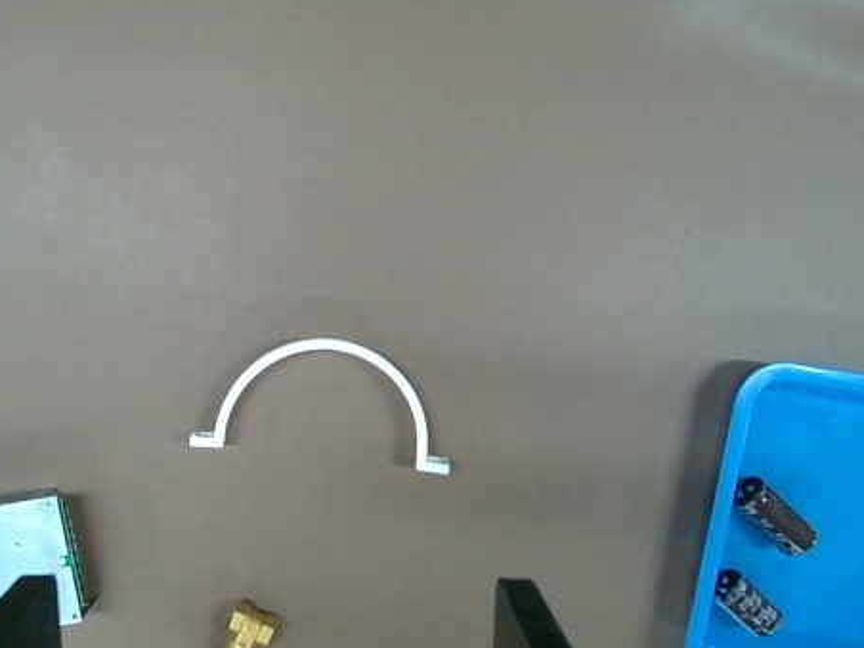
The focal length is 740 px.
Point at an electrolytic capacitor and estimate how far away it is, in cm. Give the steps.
Position in the image: (757, 501)
Edge pixels: (739, 484), (808, 549)
Size in the image = √((808 - 739)² + (549 - 484)²) = 95 px
Physical size ≈ 6.9 cm
Depth = focal length × physical size / size in the image = 740 × 6.9 / 95 = 53.7 cm
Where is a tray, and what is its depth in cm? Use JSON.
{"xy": [838, 440], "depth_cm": 58.6}
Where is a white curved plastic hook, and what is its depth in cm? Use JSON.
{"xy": [324, 345], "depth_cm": 55.7}
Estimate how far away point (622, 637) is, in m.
0.597
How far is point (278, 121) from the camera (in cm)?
56.7
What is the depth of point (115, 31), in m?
0.561
